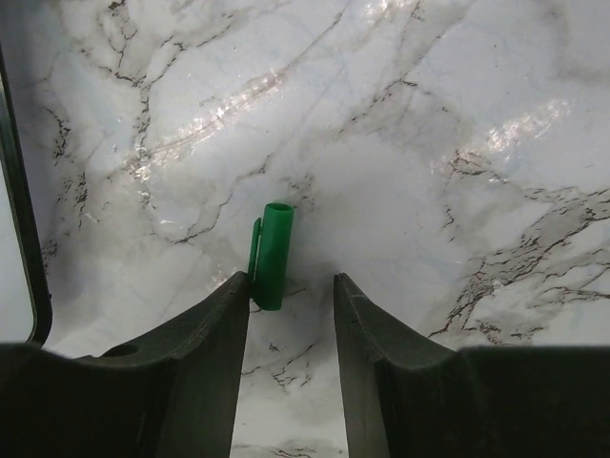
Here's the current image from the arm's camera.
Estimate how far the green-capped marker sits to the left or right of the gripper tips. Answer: Left by 8 mm
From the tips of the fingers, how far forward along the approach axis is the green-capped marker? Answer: 5 mm
